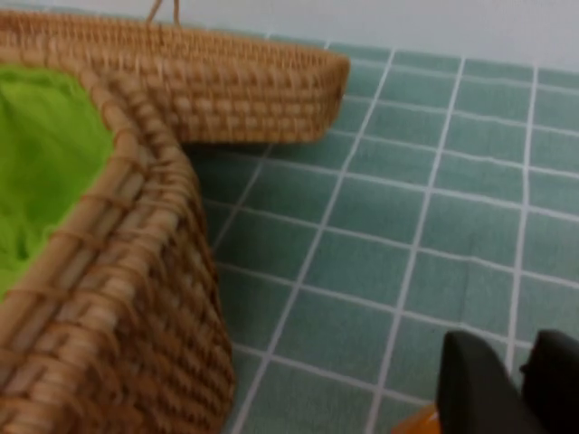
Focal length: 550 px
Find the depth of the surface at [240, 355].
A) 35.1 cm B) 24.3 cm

B)

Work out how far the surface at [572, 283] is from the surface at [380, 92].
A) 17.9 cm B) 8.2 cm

A)

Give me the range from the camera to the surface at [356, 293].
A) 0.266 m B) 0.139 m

A)

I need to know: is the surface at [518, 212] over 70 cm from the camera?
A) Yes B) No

B)

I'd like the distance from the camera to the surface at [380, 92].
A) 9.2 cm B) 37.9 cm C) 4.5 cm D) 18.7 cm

B)

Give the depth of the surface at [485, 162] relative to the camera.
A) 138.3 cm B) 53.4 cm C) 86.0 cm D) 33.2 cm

D)

